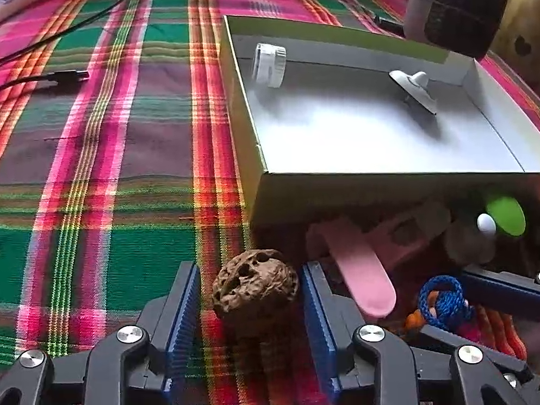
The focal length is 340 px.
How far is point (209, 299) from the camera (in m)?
0.124
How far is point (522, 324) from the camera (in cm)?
12.7
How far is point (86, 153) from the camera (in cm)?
16.1
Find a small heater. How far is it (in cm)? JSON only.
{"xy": [456, 0], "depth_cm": 26.1}
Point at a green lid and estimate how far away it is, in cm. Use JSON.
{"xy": [505, 215], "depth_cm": 13.5}
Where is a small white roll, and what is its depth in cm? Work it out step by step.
Pixel: (270, 64)
Edge pixels: (265, 86), (273, 44)
Apparent size = √((273 - 265)² + (86 - 44)²) = 43 px
Actual size ≈ 2.7 cm
Depth = focal length · actual size / apparent size = 340 · 2.7 / 43 = 21.3 cm
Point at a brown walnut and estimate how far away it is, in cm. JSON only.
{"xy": [255, 294], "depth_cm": 10.2}
